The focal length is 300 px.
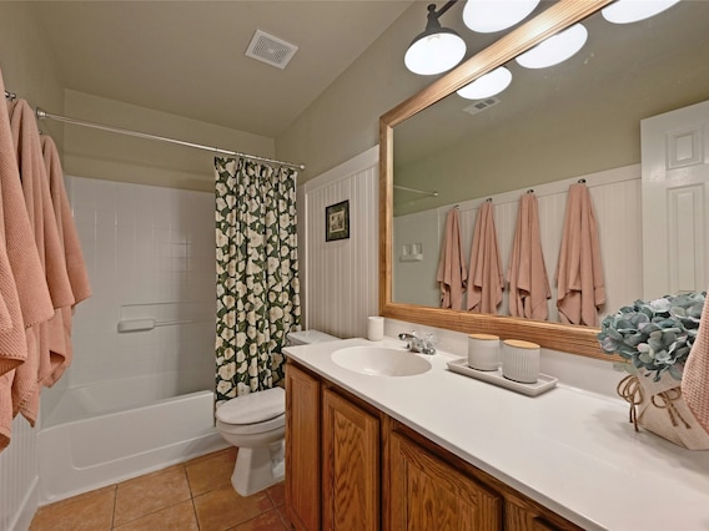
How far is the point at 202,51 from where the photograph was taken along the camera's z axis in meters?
1.79

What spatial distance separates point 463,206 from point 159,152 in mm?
2475

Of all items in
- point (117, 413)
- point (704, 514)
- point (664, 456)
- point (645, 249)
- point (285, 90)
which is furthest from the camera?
point (285, 90)

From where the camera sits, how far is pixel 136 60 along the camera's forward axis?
1873 mm

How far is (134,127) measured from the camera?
7.83 feet

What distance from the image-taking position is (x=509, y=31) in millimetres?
1046

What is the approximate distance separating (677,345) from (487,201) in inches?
28.3

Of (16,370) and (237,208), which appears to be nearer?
(16,370)

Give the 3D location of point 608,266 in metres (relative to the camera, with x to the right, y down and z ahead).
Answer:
(0.71, 0.00, 0.83)

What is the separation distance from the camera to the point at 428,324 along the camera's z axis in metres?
1.34

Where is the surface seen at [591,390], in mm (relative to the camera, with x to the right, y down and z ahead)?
(662, 350, 834)

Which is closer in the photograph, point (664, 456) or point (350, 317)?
point (664, 456)

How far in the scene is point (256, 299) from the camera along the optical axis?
2120 mm

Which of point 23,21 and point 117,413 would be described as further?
point 117,413

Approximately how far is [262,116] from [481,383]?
8.28ft

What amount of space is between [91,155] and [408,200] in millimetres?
2382

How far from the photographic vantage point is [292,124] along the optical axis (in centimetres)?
261

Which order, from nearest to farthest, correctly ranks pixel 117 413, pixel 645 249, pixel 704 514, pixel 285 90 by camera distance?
pixel 704 514, pixel 645 249, pixel 117 413, pixel 285 90

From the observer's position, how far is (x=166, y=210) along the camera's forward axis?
8.27 ft

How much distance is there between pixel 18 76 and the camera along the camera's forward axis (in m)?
1.37

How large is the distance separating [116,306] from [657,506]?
115 inches

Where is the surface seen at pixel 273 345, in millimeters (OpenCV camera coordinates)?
(-565, 568, 2166)

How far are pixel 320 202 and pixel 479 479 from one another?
73.0 inches
